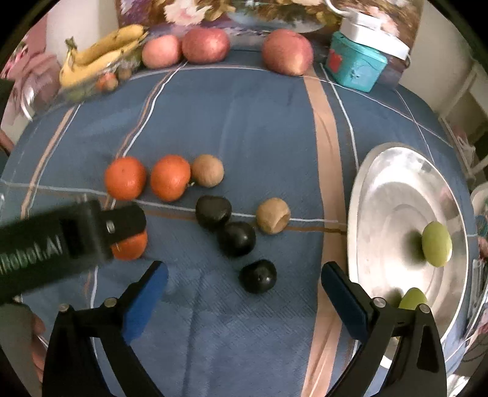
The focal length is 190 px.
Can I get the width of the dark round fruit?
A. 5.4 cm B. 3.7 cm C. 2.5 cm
C. 2.5 cm
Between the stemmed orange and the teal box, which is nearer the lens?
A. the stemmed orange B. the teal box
A. the stemmed orange
